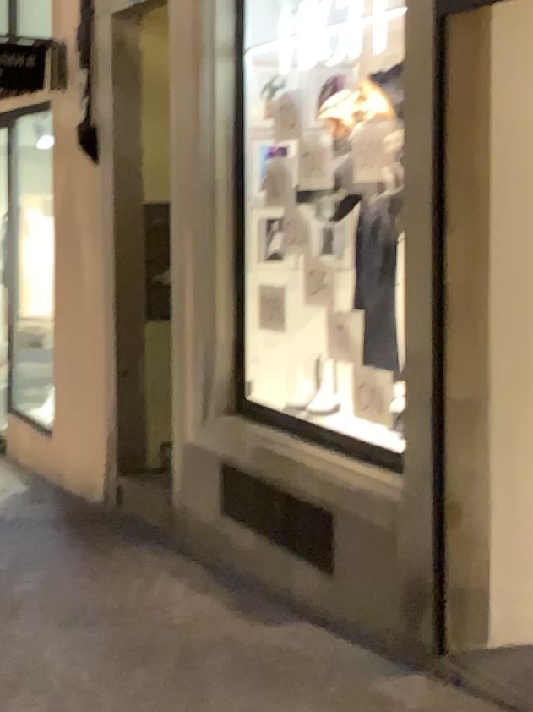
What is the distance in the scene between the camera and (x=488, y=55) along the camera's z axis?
4.36 metres

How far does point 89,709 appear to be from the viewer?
4124 mm

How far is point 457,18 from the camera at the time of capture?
4194mm

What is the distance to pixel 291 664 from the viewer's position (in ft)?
14.9

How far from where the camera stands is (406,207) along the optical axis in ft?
14.2

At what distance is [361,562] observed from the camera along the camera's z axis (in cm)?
490

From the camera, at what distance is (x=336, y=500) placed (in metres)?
5.05

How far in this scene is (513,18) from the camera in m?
4.40
